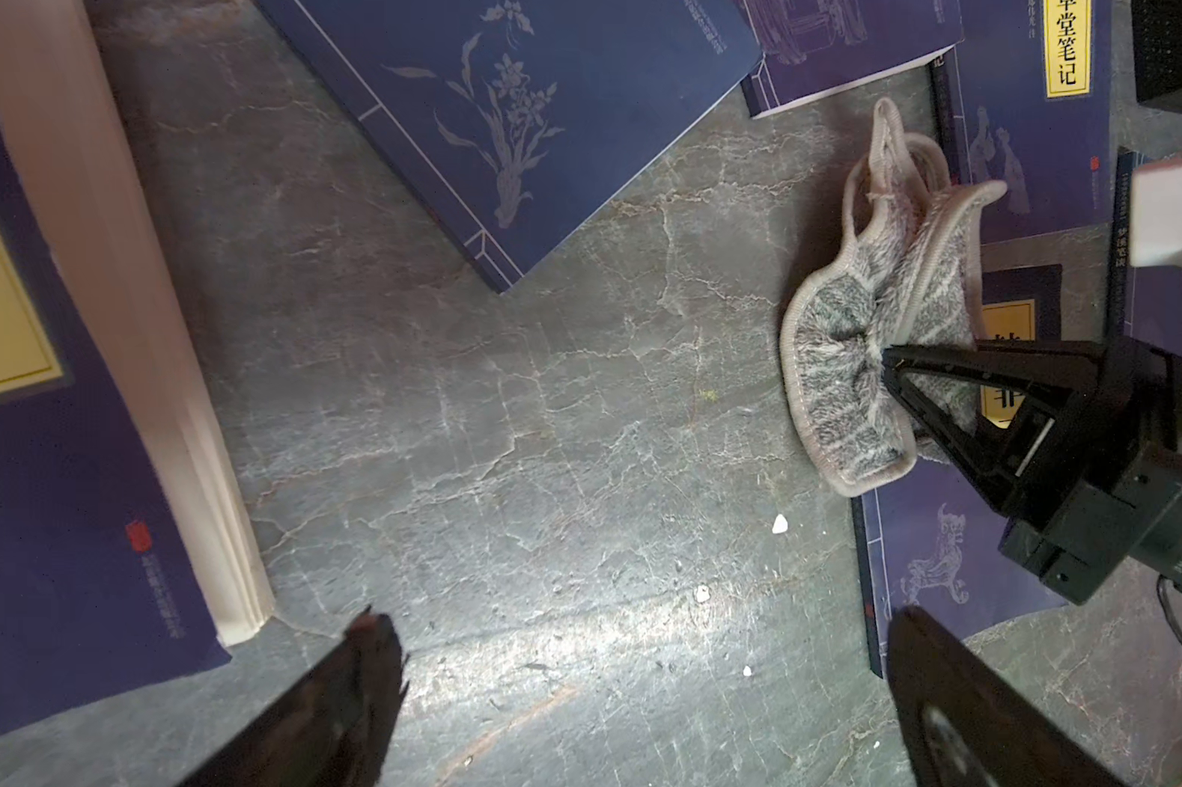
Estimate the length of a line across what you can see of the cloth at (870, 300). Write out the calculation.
Actual span ≈ 7.6 cm
Opposite edges: (811, 274), (973, 345)
Span in pixels = √((973 - 811)² + (345 - 274)²) = 177 px
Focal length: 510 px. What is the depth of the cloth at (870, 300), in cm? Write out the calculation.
Distance = focal length · actual span / span in pixels = 510 · 7.6 / 177 = 21.9 cm
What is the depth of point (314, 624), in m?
0.168
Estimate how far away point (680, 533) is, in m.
0.221
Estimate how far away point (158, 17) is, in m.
0.155
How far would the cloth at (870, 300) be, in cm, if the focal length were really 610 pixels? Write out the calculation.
Distance = focal length · actual span / span in pixels = 610 · 7.6 / 177 = 26.2 cm
